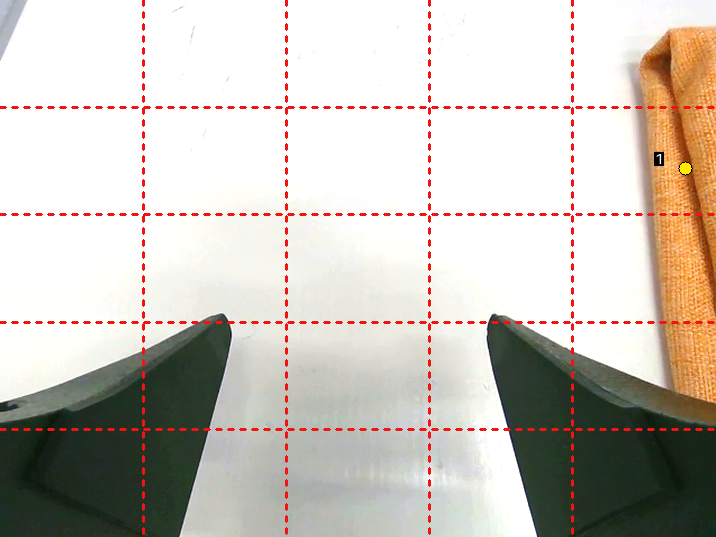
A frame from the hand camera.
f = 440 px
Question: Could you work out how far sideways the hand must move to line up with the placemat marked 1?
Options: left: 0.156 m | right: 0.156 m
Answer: right: 0.156 m

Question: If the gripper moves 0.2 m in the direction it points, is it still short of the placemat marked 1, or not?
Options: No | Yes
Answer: No

